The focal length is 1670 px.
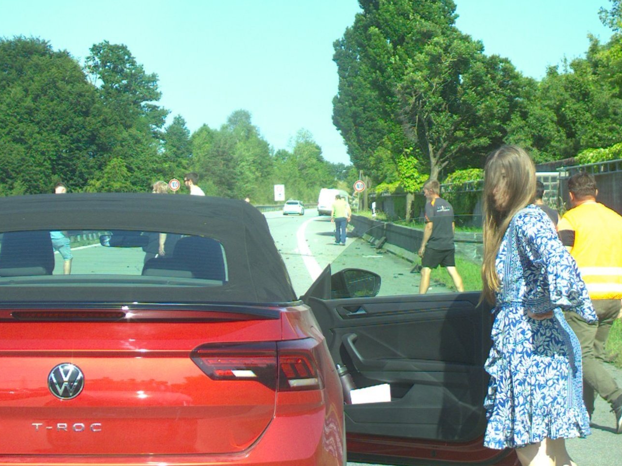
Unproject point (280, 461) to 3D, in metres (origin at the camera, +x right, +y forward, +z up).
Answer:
(-0.09, 5.08, -0.69)

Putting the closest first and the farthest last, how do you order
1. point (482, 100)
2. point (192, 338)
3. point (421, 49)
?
1. point (192, 338)
2. point (482, 100)
3. point (421, 49)

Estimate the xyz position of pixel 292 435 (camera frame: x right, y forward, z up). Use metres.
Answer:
(-0.06, 5.12, -0.62)

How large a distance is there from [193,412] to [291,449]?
0.32 meters

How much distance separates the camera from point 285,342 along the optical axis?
5231 mm

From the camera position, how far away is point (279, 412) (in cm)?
514

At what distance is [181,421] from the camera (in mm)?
5092

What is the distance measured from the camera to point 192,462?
509 centimetres

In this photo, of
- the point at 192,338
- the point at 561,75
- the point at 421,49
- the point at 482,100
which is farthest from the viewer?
the point at 421,49

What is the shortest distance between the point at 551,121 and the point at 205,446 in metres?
46.0

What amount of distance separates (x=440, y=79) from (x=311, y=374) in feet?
157

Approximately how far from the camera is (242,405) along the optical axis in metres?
5.10

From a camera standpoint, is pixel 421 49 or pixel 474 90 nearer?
pixel 474 90

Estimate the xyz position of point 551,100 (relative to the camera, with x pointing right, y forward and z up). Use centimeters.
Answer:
(722, 5032, 397)

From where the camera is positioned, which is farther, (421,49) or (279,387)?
(421,49)

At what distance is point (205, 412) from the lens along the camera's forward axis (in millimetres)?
5094

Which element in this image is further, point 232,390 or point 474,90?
point 474,90

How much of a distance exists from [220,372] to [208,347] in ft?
0.28

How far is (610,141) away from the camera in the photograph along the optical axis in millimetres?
44538

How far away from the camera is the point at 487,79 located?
51.2 metres

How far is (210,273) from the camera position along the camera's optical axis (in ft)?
17.1

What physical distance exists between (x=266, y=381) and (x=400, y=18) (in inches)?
2262

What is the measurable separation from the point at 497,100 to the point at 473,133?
26.8 feet
